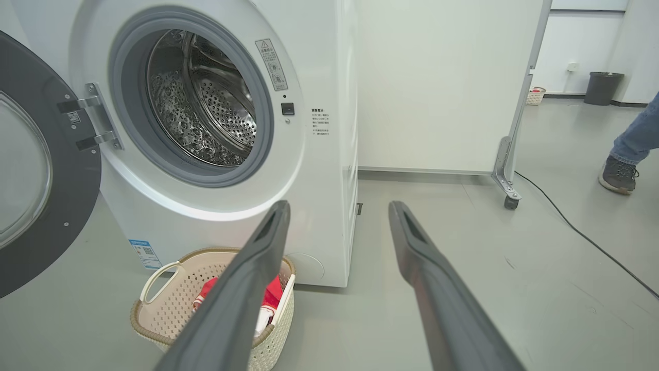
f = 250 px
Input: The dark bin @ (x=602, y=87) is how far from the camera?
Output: 238.7 centimeters.
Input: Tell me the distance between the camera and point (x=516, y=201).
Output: 91.1 centimeters.
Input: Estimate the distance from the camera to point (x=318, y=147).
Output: 44.8 centimeters.
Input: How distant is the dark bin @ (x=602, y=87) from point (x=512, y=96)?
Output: 273.9 centimeters.
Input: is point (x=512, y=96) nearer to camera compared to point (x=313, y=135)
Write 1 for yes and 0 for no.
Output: 0
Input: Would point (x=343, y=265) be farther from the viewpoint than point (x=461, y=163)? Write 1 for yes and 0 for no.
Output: 0
